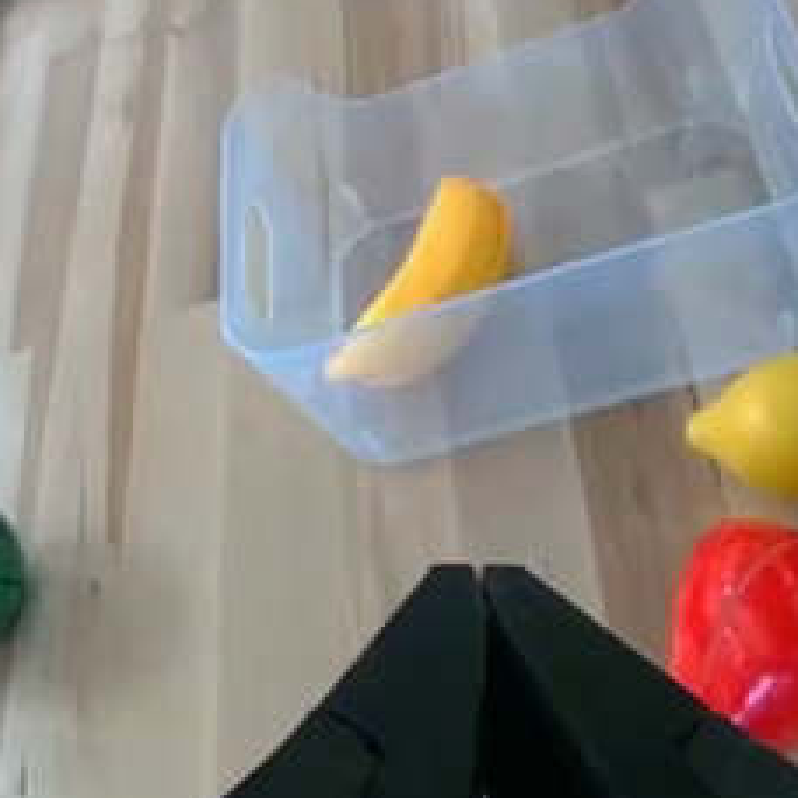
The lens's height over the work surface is 0.33 metres.
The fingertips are 0.23 metres off the work surface.
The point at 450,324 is 0.07 metres above the work surface.
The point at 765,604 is 0.04 metres above the work surface.
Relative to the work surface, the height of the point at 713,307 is 0.04 metres.
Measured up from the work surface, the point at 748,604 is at 0.04 metres.
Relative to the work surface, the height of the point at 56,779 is 0.00 metres.
